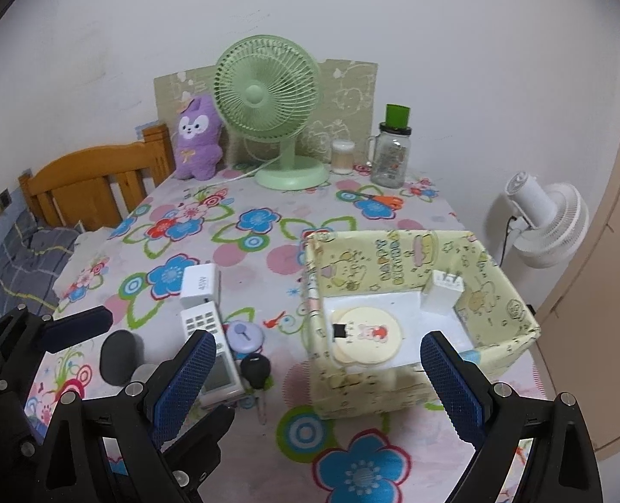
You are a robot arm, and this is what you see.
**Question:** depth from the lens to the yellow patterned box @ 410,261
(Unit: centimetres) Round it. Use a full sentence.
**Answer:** Looking through the camera, the yellow patterned box @ 410,261 is about 28 centimetres away.

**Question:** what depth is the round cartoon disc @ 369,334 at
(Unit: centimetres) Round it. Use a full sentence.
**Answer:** In this image, the depth of the round cartoon disc @ 369,334 is roughly 26 centimetres.

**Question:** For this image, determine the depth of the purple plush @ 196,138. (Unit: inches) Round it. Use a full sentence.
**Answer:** The camera is separated from the purple plush @ 196,138 by 22 inches.

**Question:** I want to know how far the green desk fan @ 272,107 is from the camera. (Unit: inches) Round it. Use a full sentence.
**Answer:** The z-distance from the camera to the green desk fan @ 272,107 is 16 inches.

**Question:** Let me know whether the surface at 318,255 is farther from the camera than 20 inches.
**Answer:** Nope.

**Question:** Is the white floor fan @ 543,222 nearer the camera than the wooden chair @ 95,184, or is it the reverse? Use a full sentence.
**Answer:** Of the white floor fan @ 543,222 and the wooden chair @ 95,184, the camera is closer to the white floor fan.

